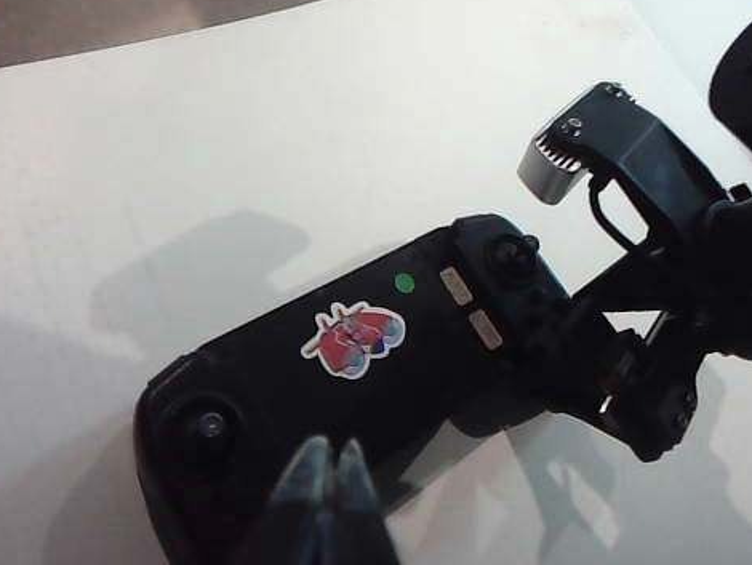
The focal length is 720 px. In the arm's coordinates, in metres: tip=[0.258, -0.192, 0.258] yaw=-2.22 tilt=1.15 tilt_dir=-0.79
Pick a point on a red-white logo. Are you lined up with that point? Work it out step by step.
Red-white logo: pixel (352, 340)
Going straight down, the gripper lands: below the image
Offset right in the image: about 0.055 m
Offset up in the image: about 0.111 m
Image right, in the arm's axes = (cos(yaw), sin(yaw)) = (cos(-2.22), sin(-2.22)) = (-0.605, -0.797)
Image up, in the arm's axes = (-sin(yaw), cos(yaw)) = (0.797, -0.605)
Move = offset right * image right + offset up * image up = 0.055 * (-0.605, -0.797) + 0.111 * (0.797, -0.605) = (0.055, -0.111) m
New position = tip + move = (0.258, -0.192) + (0.055, -0.111) = (0.313, -0.303) m
Distance to move = sqrt(0.055^2 + (-0.111)^2) = 0.124 m
Lined up (within 0.02 m)? 0.124 >= 0.02, so no
